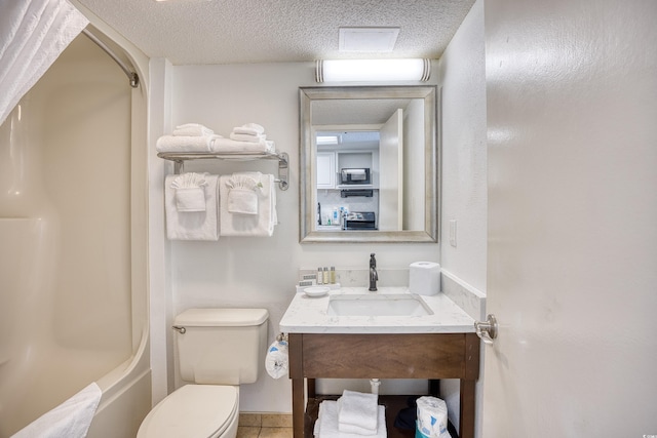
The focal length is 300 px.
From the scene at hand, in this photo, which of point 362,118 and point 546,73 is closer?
point 546,73

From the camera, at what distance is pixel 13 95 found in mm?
763

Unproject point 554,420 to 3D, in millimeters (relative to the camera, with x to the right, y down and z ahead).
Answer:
(407, 362, 539)

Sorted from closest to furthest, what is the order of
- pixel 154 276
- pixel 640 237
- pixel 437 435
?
pixel 640 237 → pixel 437 435 → pixel 154 276

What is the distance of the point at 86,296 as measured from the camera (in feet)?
5.70

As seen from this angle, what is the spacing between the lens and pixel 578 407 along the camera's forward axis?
48cm

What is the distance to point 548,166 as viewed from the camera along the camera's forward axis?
1.84 feet

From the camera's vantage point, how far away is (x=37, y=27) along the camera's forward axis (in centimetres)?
75

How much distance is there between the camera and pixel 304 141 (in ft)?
5.57

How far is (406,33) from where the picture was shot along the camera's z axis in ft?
4.66

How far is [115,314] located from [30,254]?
56 cm

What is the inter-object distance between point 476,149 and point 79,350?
232 centimetres

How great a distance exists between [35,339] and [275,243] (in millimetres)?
1434

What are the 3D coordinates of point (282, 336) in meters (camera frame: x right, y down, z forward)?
(-0.19, 0.50, 1.26)

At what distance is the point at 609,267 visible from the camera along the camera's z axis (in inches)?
16.9

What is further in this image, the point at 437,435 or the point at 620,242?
the point at 437,435

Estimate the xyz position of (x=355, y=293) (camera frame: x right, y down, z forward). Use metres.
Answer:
(0.15, 0.40, 1.60)

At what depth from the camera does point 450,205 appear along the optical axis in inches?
60.3

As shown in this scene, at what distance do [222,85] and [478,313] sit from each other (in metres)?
1.75

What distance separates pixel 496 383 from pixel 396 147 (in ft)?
4.06

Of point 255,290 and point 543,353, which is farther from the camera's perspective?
point 255,290

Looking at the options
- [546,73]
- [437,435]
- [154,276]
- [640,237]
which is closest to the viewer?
[640,237]

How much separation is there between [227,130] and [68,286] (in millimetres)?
1294
